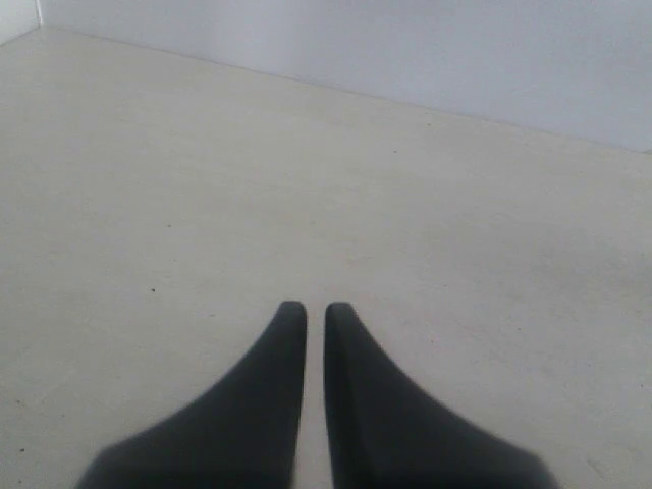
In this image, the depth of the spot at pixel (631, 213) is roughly 518 millimetres.
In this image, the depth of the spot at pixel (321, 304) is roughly 345 millimetres.
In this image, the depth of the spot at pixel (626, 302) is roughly 404 millimetres.
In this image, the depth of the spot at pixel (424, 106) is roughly 649 millimetres.
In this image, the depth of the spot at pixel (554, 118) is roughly 643 millimetres.
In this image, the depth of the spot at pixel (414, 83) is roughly 632 millimetres.
